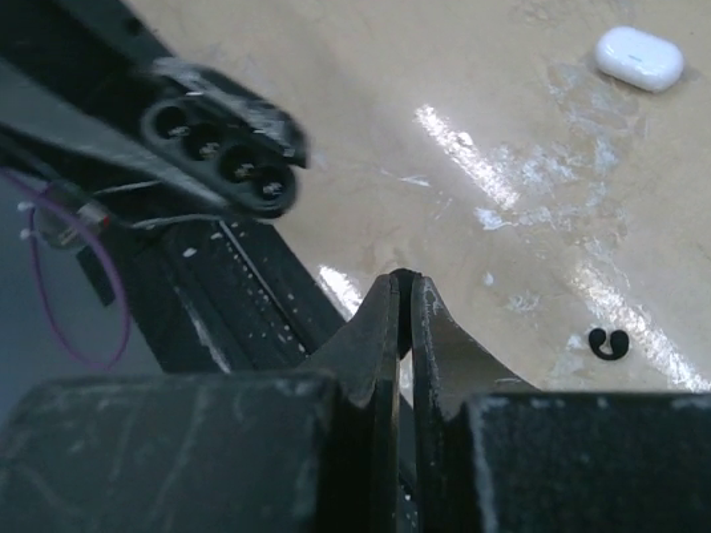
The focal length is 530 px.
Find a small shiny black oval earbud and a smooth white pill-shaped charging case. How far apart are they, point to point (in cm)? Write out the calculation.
Small shiny black oval earbud: at (618, 340), depth ≈ 36.2 cm
Smooth white pill-shaped charging case: at (635, 57), depth ≈ 39.4 cm
Gap in the image plane ≈ 20.9 cm
Depth gap = 39.4 − 36.2 = 3.2 cm
Straight-line distance = √(gap in the image plane² + depth gap²) = √(20.9² + 3.2²) = 21.1 cm
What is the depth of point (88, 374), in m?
0.460
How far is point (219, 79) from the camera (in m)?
0.190
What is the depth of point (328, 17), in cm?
50.2
